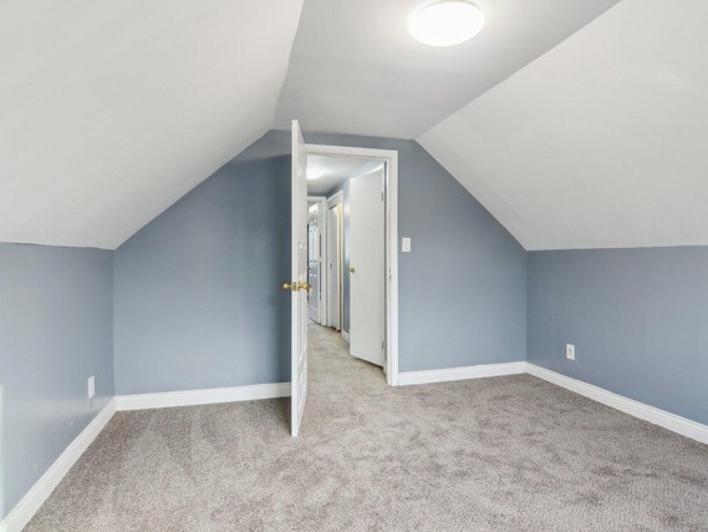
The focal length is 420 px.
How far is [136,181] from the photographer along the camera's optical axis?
202 cm

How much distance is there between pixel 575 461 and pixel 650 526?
512mm

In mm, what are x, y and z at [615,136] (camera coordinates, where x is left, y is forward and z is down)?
(-1352, 2163, -670)

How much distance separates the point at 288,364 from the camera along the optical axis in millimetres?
3195

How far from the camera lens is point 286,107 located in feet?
9.22

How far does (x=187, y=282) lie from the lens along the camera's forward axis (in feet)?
9.87

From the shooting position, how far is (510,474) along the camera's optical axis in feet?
6.65

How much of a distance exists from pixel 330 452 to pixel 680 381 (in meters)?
2.11

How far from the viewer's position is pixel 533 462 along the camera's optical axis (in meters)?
2.14

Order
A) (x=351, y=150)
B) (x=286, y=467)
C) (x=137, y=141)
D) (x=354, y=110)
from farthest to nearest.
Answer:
(x=351, y=150)
(x=354, y=110)
(x=286, y=467)
(x=137, y=141)

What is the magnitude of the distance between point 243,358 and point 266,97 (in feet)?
6.01

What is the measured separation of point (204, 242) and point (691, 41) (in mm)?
2857

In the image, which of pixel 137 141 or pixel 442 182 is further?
pixel 442 182

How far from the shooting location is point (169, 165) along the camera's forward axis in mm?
2197

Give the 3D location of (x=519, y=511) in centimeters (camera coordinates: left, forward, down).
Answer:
(-69, 173, 102)

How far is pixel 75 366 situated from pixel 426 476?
188 centimetres

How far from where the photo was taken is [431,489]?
1.91 metres

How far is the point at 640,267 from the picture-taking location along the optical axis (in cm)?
276

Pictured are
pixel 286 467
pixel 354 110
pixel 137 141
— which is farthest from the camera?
pixel 354 110

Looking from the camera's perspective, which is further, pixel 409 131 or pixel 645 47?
pixel 409 131

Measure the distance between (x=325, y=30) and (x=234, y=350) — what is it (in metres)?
2.22

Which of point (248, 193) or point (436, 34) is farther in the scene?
point (248, 193)

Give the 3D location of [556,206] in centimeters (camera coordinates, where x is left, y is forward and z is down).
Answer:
(-144, 297, -43)
